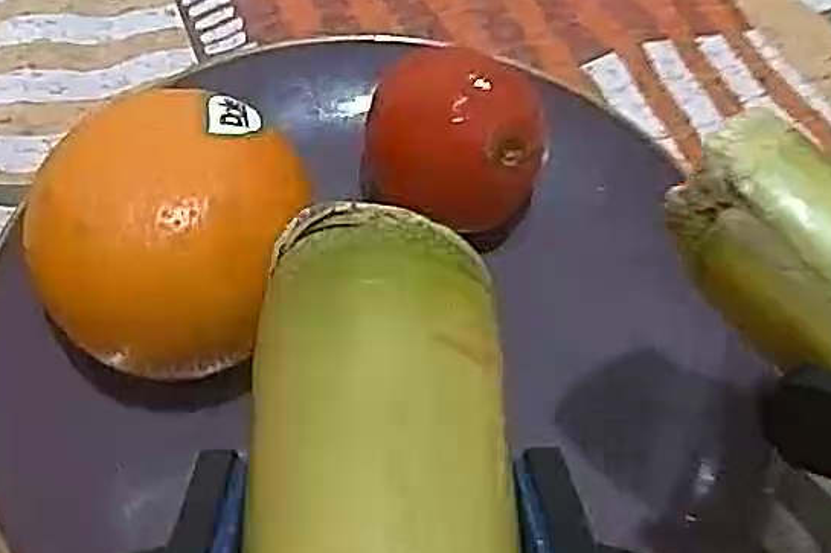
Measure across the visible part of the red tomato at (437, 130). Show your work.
Physical size ≈ 4.5 cm
Edge pixels: (372, 100), (539, 178)
Apparent size = √((539 - 372)² + (178 - 100)²) = 184 px
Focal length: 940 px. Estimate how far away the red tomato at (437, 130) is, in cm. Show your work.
Distance = focal length · physical size / apparent size = 940 · 4.5 / 184 = 23.0 cm
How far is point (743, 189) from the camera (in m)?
0.136
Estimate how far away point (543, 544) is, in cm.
9.5
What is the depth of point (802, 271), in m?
0.133
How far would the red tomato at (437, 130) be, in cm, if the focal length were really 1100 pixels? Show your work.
Distance = focal length · physical size / apparent size = 1100 · 4.5 / 184 = 26.9 cm
